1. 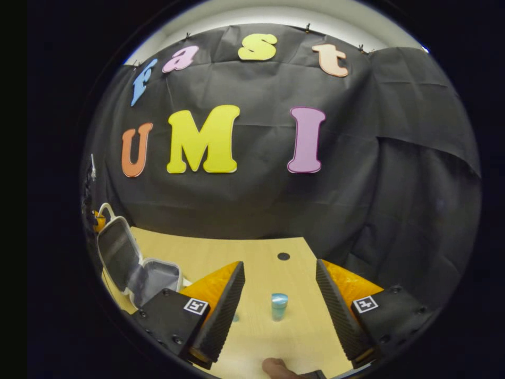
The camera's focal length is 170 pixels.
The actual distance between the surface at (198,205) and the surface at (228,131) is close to 38 cm.
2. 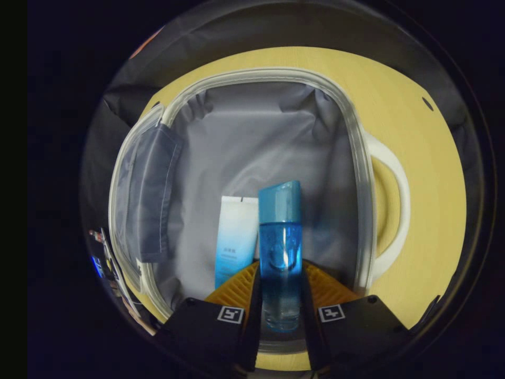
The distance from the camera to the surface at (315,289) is 8 cm.
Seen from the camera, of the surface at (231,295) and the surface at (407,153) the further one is the surface at (407,153).
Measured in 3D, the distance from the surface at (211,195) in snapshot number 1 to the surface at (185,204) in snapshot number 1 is 15 cm.
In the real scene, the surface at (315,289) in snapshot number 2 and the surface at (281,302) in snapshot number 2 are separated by 4 cm, point to point.
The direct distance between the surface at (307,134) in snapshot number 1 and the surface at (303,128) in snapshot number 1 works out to 3 cm.
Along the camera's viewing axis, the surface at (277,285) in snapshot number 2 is 10 cm out.
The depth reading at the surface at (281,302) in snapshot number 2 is 10 cm.
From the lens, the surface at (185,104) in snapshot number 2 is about 18 cm away.
